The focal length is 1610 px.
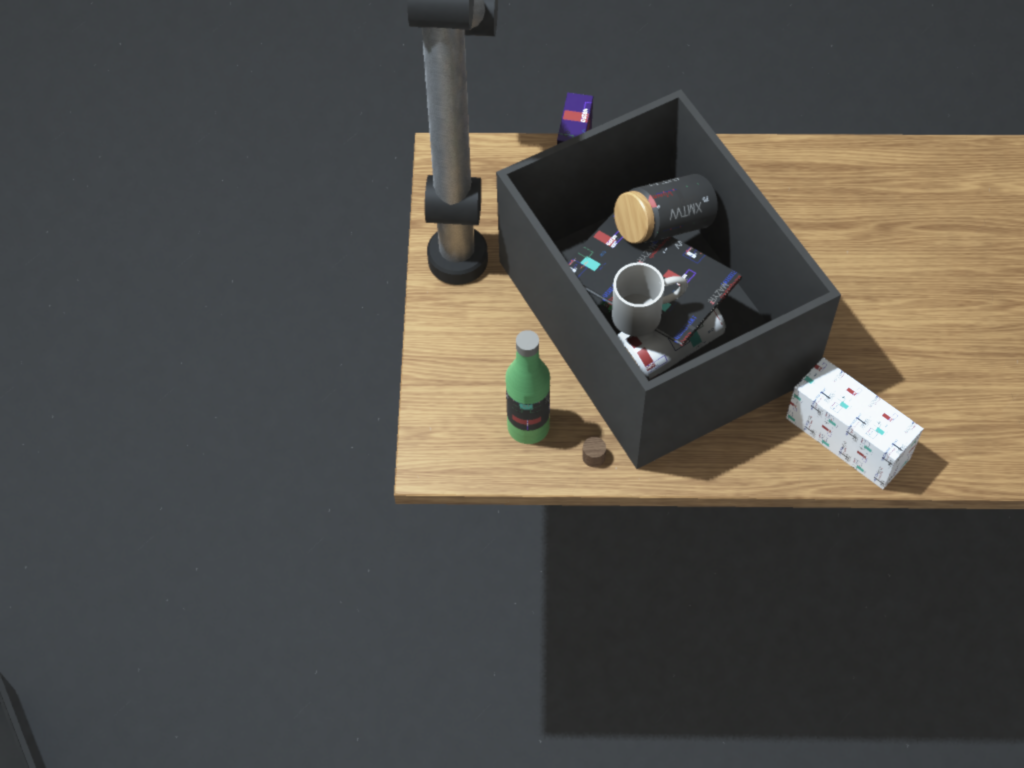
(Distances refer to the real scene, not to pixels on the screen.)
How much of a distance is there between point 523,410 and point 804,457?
0.404 m

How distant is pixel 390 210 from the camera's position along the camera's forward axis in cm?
349.6

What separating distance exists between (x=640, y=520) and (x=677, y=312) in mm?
984

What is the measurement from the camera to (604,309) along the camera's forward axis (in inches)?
92.93

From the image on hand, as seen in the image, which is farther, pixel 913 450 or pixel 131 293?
pixel 131 293

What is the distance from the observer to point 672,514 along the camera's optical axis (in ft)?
10.250

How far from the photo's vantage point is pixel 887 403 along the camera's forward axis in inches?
86.04

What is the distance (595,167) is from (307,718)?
1207 mm

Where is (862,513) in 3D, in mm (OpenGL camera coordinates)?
(679, -251, -3119)

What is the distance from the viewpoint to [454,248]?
2.345m

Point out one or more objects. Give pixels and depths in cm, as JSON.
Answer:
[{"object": "box", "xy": [853, 423], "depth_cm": 217.1}, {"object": "mug", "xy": [641, 298], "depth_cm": 220.7}]

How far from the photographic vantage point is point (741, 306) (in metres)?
2.369

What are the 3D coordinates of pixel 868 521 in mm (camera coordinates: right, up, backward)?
(689, -266, -3111)

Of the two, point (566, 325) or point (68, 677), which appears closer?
point (566, 325)

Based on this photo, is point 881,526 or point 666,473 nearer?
point 666,473

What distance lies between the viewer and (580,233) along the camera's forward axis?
2.439 meters

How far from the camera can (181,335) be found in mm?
3344
